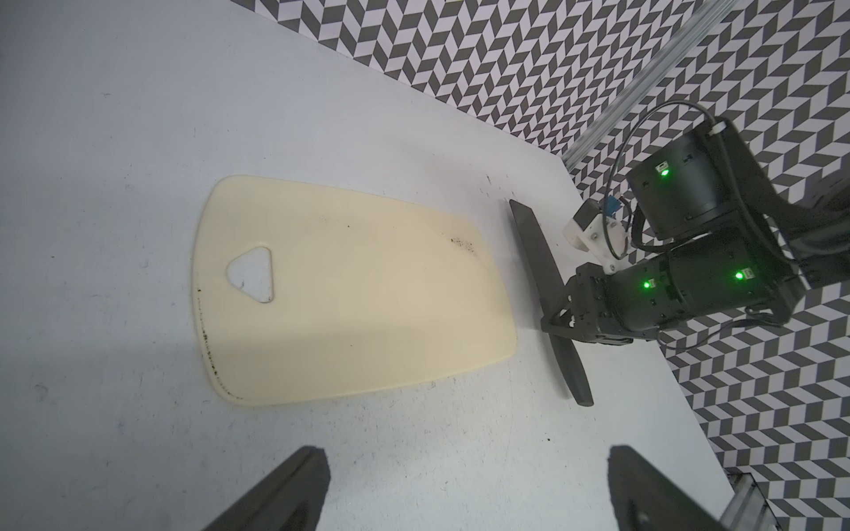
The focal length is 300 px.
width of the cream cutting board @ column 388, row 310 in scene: 200 mm
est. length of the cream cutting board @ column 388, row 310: 326 mm
